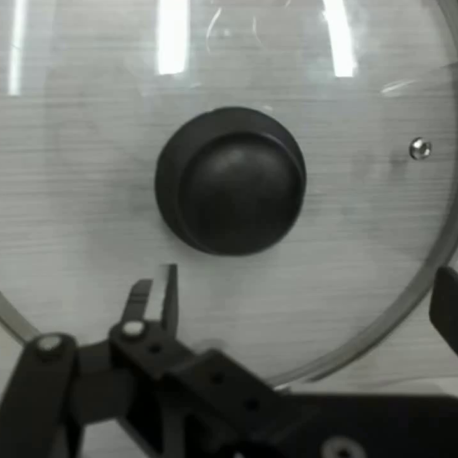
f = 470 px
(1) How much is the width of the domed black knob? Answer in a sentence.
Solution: The real-world width of the domed black knob is close to 0.053 metres.
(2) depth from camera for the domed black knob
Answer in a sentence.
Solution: Relative to the camera, the domed black knob sits at a depth of 0.154 metres.
